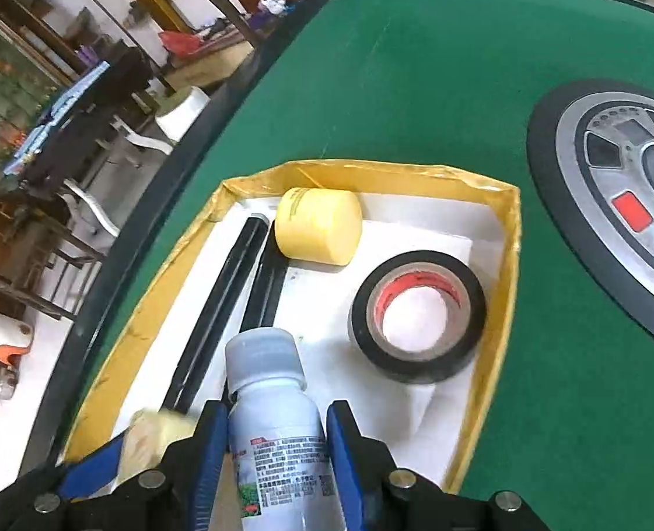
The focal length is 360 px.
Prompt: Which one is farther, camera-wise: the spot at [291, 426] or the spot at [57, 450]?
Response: The spot at [57, 450].

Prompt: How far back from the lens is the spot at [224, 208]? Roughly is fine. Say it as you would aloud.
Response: Two hundred twenty-six millimetres.

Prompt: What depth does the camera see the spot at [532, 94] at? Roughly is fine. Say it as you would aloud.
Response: Two hundred seventeen millimetres.

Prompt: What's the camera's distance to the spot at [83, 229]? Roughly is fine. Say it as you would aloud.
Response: One thousand nine hundred nine millimetres.

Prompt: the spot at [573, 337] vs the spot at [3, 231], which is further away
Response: The spot at [3, 231].

